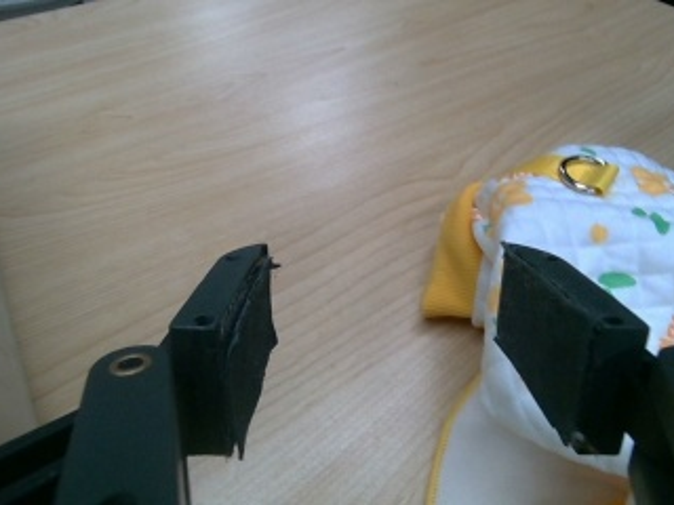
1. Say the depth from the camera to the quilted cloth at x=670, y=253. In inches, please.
5.9 in
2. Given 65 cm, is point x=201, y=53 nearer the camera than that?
Yes
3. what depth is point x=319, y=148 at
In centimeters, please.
27.7 cm
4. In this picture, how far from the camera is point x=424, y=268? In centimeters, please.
22.2 cm
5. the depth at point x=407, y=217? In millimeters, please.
243 mm
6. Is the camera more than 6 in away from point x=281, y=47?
Yes
